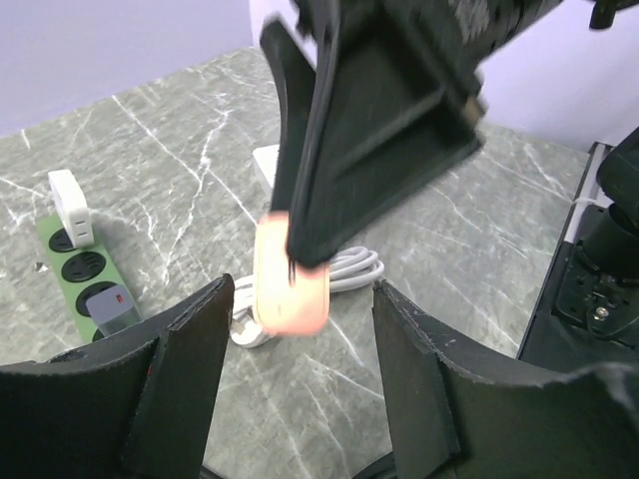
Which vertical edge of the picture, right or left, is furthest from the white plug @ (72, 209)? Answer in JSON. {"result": "right"}
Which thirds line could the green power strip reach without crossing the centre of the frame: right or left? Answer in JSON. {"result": "left"}
